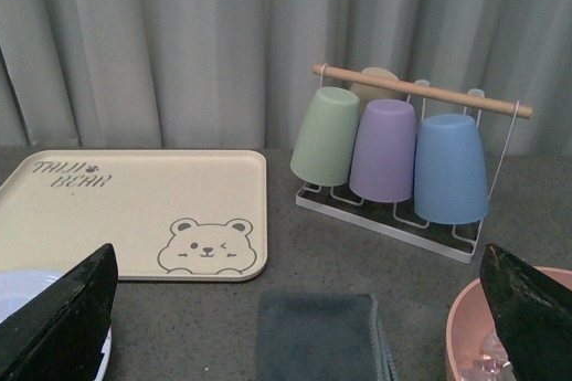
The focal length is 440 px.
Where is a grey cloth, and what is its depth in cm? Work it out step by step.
Location: (324, 358)
Edges: (256, 353), (390, 353)
Size in pixels = 390 - 256 = 134 px
True size ≈ 12.2 cm
Distance from the camera = focal length × true size / size in pixels = 440 × 12.2 / 134 = 40.1 cm
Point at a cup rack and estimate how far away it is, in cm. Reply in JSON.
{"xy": [394, 220], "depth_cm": 56.7}
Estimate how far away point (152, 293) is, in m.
0.47
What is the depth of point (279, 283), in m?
0.49
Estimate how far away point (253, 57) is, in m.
0.68
